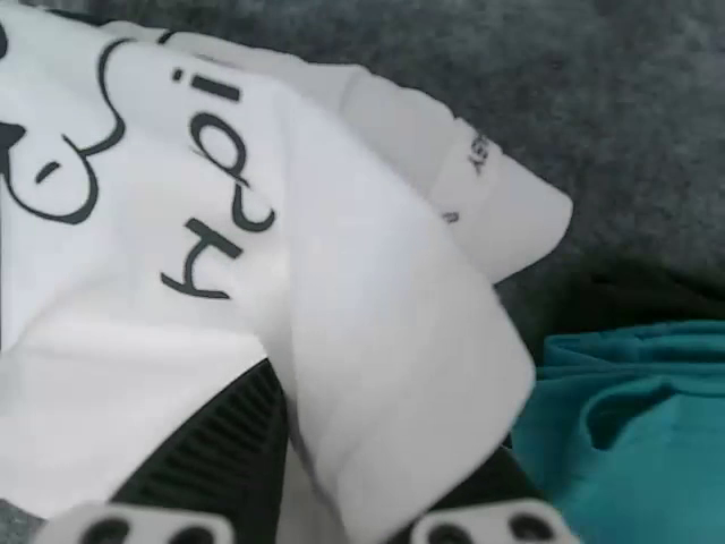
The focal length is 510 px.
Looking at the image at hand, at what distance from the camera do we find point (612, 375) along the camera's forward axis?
15.3 centimetres

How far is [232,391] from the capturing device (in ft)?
0.372

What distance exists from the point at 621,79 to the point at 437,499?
16.1 centimetres

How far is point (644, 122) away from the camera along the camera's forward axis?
0.184 metres

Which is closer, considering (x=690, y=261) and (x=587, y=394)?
(x=587, y=394)

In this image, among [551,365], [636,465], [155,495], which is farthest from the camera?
[551,365]

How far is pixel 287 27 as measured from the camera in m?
0.170

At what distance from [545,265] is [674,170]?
5.9 centimetres

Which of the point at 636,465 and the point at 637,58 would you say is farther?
the point at 637,58

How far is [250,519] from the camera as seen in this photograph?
0.289ft

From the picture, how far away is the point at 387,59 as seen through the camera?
17.4 cm

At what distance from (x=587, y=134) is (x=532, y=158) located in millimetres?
21

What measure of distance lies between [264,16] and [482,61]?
0.075 m

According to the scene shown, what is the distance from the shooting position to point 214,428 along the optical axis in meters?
0.104

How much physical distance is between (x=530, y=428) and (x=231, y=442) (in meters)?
0.107

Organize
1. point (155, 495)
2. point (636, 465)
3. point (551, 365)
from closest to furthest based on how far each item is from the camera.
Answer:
point (155, 495)
point (636, 465)
point (551, 365)

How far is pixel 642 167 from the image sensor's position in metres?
0.186

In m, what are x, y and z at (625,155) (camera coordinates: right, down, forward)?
(0.091, -0.042, 0.185)

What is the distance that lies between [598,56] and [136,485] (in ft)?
0.617

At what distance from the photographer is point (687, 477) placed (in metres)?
0.146

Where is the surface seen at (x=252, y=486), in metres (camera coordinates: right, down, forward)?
(-0.023, 0.039, 0.094)

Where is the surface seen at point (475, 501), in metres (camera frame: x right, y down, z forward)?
(0.017, 0.039, 0.088)

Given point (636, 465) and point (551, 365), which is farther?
point (551, 365)
